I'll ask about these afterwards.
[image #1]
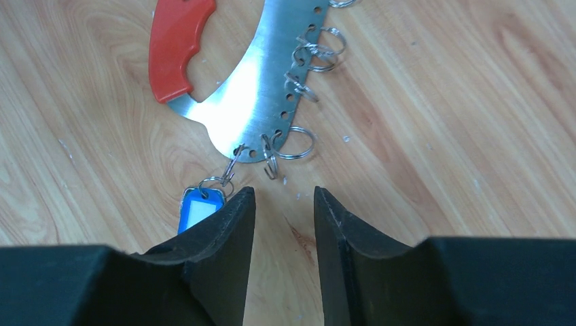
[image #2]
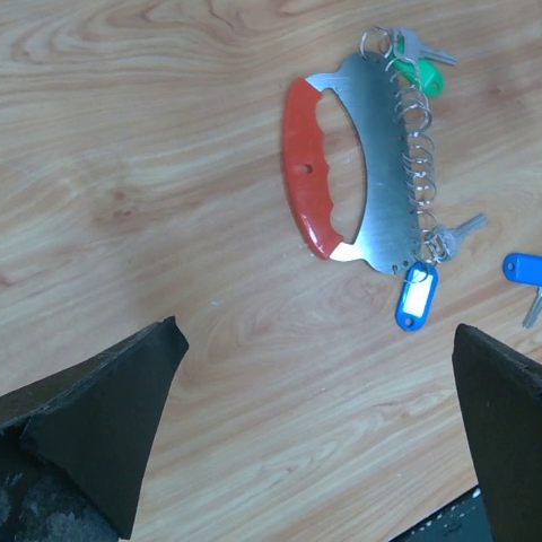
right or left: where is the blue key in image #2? Right.
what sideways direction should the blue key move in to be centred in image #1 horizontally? Right.
